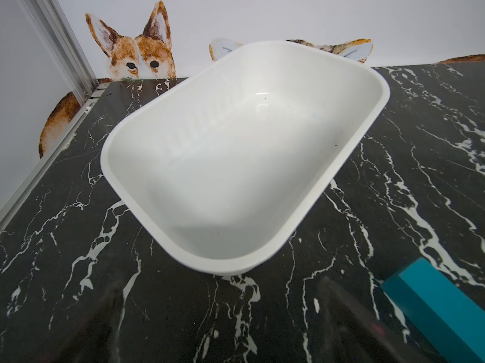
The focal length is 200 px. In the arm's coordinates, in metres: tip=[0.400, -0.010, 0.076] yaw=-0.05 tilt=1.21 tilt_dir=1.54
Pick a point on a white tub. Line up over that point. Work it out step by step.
White tub: pixel (221, 175)
Where the gripper would land: (228, 320)
Gap right in the image ≈ -0.004 m
Gap up in the image ≈ 0.122 m
Image right, in the arm's axes = (cos(yaw), sin(yaw)) = (cos(-0.05), sin(-0.05)) = (0.999, -0.050)
Image up, in the arm's axes = (-sin(yaw), cos(yaw)) = (0.050, 0.999)
Move = gap right * image right + gap up * image up = -0.004 * (0.999, -0.050) + 0.122 * (0.050, 0.999) = (0.002, 0.122) m
Target = tip + move = (0.400, -0.010) + (0.002, 0.122) = (0.402, 0.112) m
Length of the move = sqrt(0.002^2 + 0.122^2) = 0.122 m
Lined up already (within 0.02 m)? 0.122 >= 0.02, so no
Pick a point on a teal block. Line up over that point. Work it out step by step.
Teal block: pixel (442, 314)
Where the gripper would land: (228, 320)
Gap right in the image ≈ 0.119 m
Gap up in the image ≈ -0.004 m
Image right, in the arm's axes = (cos(yaw), sin(yaw)) = (cos(-0.05), sin(-0.05)) = (0.999, -0.050)
Image up, in the arm's axes = (-sin(yaw), cos(yaw)) = (0.050, 0.999)
Move = gap right * image right + gap up * image up = 0.119 * (0.999, -0.050) + (-0.004) * (0.050, 0.999) = (0.119, -0.010) m
Target = tip + move = (0.400, -0.010) + (0.119, -0.010) = (0.519, -0.020) m
Length of the move = sqrt(0.119^2 + (-0.010)^2) = 0.119 m
Lined up already (within 0.02 m)? 0.119 >= 0.02, so no
